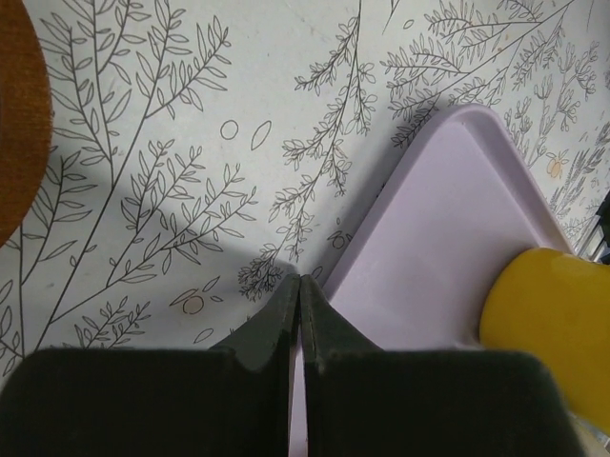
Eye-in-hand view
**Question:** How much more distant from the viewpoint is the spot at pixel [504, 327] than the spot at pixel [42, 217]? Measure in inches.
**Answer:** 4.8 inches

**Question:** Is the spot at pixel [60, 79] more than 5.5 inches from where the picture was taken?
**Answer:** No

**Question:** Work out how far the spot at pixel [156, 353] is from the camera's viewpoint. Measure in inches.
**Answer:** 1.3 inches

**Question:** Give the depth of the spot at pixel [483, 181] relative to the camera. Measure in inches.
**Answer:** 7.6 inches

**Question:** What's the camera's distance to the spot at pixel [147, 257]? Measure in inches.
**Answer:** 4.6 inches

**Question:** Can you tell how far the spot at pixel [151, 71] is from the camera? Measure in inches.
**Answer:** 4.0 inches

